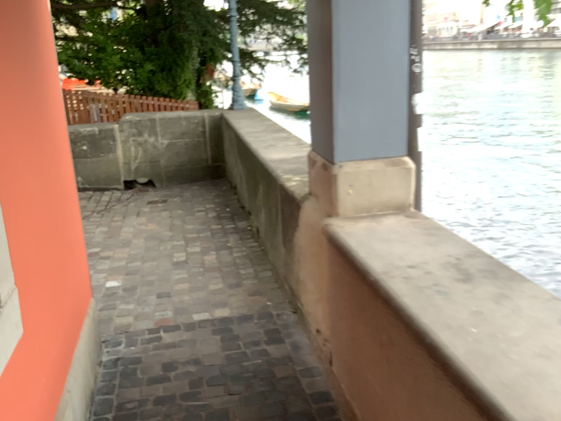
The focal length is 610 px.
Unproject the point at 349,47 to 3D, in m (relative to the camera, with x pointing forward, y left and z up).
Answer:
(2.35, -0.27, 0.63)

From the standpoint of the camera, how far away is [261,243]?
4143mm

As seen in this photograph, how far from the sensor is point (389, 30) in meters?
2.47

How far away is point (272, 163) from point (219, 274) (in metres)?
0.80

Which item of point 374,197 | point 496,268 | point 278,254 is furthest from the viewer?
point 278,254

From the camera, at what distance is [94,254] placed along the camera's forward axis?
443 cm

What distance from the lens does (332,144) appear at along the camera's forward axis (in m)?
2.51

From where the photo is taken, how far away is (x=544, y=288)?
5.66 feet

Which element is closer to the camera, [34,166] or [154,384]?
[34,166]

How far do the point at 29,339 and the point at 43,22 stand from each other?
1297 mm

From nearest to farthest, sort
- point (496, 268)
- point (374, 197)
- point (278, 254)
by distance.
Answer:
point (496, 268)
point (374, 197)
point (278, 254)

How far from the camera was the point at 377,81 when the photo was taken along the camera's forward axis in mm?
2467

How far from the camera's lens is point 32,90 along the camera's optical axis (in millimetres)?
2083

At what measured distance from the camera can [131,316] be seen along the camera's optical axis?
329cm

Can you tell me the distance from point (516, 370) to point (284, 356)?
1607 mm

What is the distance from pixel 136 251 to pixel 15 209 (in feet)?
9.04

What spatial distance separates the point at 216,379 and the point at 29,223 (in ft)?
3.71

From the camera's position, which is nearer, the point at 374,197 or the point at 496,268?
the point at 496,268

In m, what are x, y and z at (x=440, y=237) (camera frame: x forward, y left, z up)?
(2.17, -0.57, -0.10)

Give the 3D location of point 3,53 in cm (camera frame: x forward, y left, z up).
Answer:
(180, 82, 47)

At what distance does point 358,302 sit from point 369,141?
828 millimetres

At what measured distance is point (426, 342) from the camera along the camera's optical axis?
144 cm
